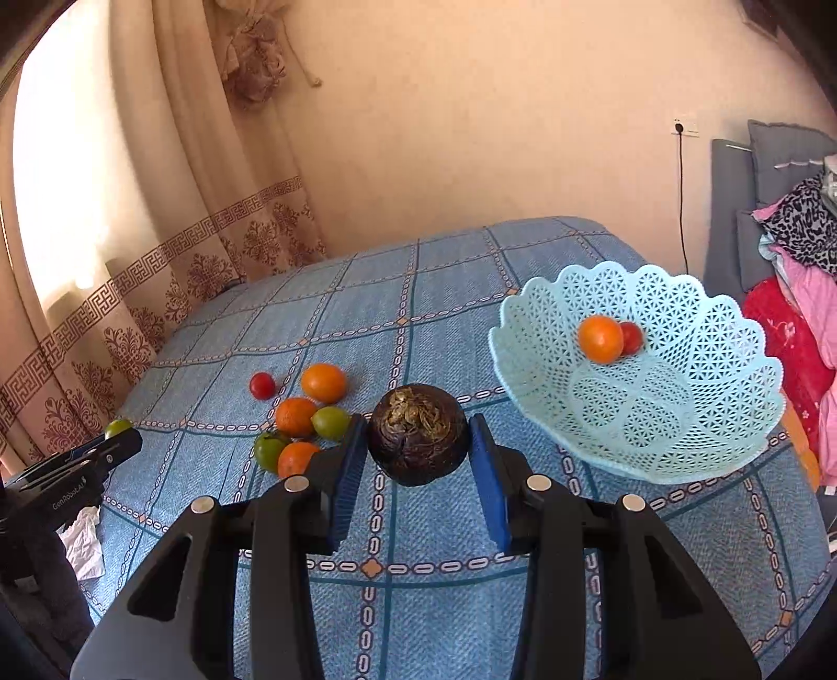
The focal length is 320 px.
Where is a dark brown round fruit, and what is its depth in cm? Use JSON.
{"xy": [417, 434], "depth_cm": 10.8}
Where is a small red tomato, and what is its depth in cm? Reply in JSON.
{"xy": [632, 338], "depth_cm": 21.3}
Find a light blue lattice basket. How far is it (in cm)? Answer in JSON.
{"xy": [680, 419], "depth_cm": 16.2}
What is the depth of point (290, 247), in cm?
114.8
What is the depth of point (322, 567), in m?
0.17
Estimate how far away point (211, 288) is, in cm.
69.1
